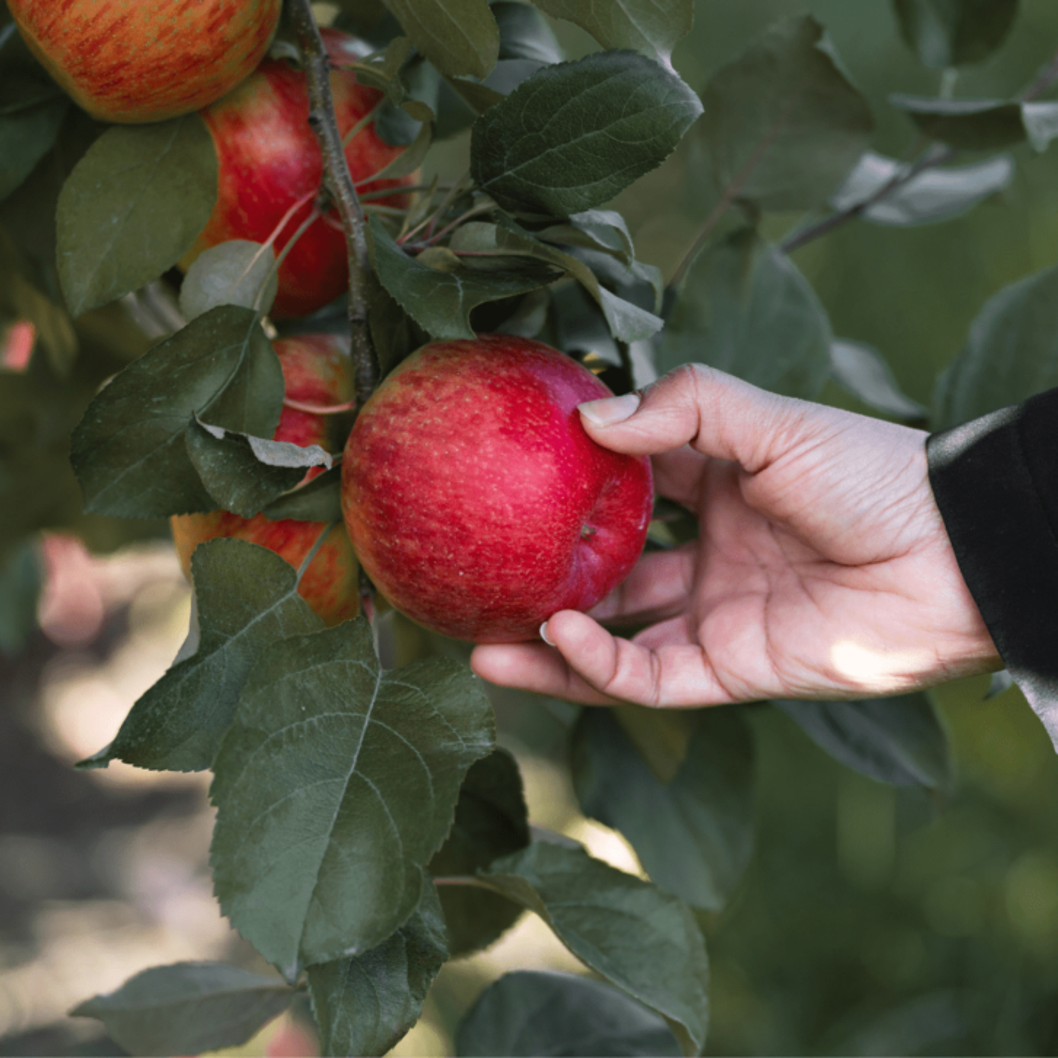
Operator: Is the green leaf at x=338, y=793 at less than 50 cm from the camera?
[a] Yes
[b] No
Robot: a
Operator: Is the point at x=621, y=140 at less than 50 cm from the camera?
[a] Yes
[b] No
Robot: a
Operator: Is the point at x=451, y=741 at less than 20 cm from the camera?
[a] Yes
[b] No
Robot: b
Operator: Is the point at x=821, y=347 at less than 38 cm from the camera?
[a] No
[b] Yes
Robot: a
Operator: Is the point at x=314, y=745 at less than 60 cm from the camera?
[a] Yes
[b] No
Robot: a
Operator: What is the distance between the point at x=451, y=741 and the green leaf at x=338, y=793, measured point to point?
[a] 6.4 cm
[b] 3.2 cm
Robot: b
